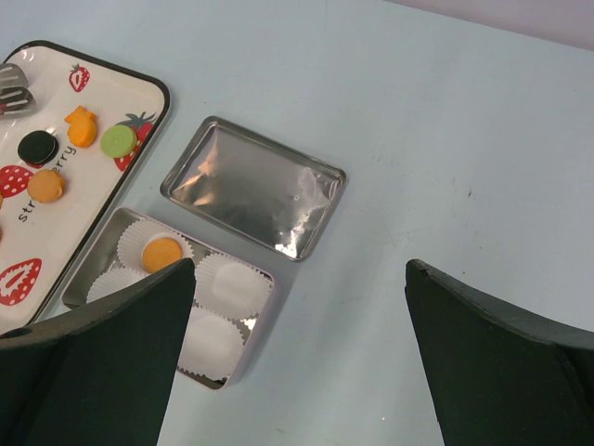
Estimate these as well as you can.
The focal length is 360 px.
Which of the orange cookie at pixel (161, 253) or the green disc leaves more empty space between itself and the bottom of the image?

the green disc

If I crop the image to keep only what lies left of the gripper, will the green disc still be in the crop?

yes

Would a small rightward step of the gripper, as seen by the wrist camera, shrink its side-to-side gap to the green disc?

no

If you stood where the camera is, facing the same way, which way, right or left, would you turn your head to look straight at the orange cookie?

left

